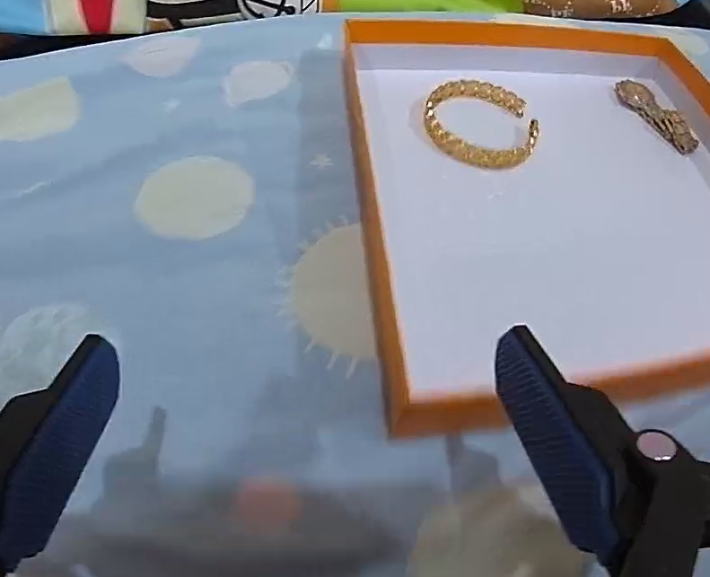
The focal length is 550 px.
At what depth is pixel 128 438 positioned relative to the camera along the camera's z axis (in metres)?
0.160

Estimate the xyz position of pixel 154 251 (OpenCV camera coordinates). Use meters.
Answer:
(-0.077, -0.013, 0.202)

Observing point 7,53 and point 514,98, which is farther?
point 7,53

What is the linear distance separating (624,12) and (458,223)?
28.3cm

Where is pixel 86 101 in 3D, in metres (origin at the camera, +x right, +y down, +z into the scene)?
(-0.139, -0.093, 0.250)

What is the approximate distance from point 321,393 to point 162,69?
7.85 inches

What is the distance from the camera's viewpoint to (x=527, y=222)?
22.2cm

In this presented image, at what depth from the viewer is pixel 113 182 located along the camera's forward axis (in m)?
0.220

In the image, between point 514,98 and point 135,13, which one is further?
point 135,13

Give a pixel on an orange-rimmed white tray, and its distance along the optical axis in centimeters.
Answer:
(375, 229), 18.6 centimeters

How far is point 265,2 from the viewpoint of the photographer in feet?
1.068

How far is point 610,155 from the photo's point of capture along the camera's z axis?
251 mm

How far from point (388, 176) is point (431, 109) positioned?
0.046 meters

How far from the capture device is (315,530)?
14.9 cm

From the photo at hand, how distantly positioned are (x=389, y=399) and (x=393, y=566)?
0.054m

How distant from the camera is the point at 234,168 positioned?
230mm

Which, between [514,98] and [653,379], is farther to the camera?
[514,98]

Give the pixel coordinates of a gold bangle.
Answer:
[435, 130]

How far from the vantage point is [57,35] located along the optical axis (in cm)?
31.5

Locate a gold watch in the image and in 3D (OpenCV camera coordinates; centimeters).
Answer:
(658,126), at (17.2, -8.2, 26.5)
